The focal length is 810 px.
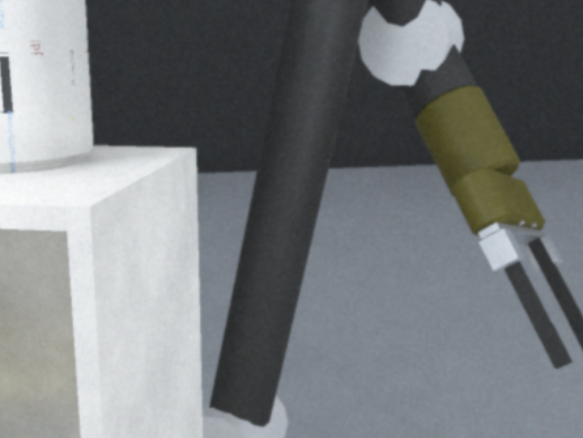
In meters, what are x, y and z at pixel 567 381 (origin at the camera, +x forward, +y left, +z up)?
(1.118, -0.382, -0.224)

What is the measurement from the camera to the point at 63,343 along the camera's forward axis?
47.2cm

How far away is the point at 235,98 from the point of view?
9.004ft

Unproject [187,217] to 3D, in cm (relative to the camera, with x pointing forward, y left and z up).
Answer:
(42.3, 5.4, 0.1)

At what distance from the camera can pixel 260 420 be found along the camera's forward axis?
2.397 feet

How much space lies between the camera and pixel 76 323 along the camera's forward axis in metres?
0.299

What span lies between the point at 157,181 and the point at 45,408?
19.6cm

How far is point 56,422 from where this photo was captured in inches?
19.08

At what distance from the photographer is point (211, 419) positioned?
71.5cm

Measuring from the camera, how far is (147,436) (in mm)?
364

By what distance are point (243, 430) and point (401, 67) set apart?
345 mm

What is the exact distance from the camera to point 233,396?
2.353 feet

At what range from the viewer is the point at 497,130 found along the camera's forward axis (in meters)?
0.672

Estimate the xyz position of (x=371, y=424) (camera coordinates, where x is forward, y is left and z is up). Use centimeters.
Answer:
(98.7, -9.9, -25.2)
